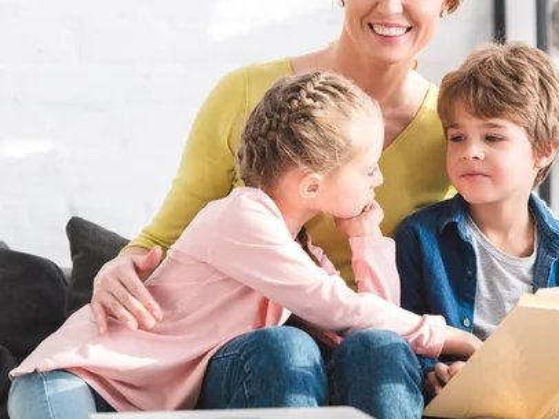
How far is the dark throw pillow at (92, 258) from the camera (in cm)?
414.7
